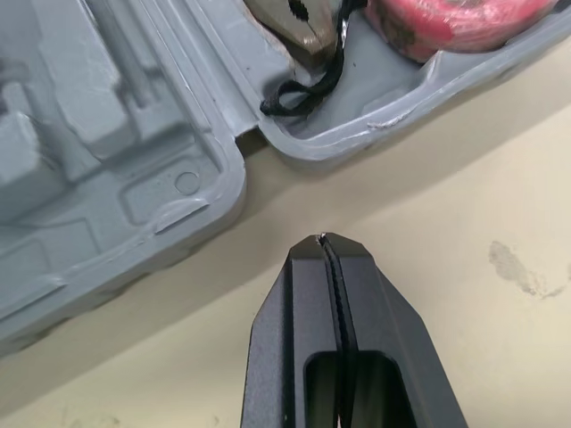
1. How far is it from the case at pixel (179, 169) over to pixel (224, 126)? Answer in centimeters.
2.3cm
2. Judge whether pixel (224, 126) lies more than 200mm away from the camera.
No
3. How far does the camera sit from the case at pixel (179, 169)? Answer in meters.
0.110m
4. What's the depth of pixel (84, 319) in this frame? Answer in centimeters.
10.4cm
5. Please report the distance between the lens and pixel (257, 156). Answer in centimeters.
11.6cm
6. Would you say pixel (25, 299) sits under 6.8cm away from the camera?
No
